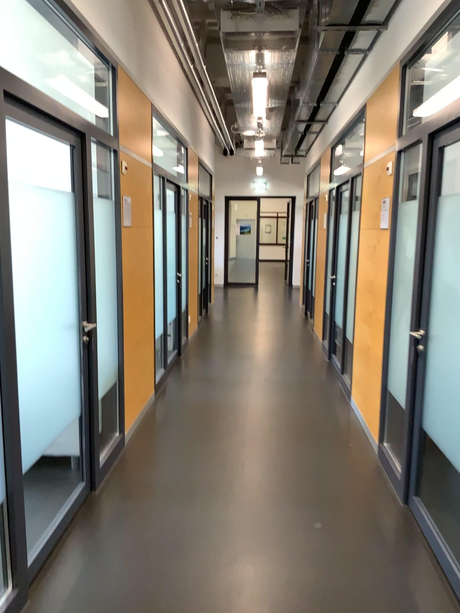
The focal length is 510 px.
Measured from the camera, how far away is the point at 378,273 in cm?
350

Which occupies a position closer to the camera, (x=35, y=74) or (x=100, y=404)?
(x=100, y=404)

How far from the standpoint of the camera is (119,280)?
367cm

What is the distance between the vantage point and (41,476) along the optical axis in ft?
10.5

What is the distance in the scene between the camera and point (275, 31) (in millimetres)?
4059

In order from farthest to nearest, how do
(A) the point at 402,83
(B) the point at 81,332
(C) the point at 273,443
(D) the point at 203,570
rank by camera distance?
(C) the point at 273,443, (A) the point at 402,83, (B) the point at 81,332, (D) the point at 203,570

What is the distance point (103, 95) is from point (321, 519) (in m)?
3.20

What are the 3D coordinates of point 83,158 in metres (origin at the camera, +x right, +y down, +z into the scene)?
(-0.77, -0.75, 2.70)

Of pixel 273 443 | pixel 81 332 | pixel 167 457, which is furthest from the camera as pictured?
pixel 273 443

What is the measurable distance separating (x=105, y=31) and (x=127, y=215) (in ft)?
3.86

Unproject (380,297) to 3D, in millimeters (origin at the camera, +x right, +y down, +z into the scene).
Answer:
(1034, -19, 3467)

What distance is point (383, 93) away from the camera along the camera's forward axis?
11.8 ft

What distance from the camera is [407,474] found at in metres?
3.00

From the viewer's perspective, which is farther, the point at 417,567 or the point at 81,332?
the point at 81,332

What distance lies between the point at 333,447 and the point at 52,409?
197 centimetres

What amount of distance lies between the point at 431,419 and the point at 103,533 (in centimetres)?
185

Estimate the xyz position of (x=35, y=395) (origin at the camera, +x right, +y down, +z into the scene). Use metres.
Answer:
(-1.24, 0.61, 3.27)

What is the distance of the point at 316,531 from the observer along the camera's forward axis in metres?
2.65

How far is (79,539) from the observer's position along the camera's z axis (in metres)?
2.57

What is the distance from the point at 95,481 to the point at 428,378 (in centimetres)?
203

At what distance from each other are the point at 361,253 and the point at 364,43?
1.59 meters

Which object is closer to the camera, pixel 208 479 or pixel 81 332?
pixel 81 332

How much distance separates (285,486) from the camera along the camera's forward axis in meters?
3.12
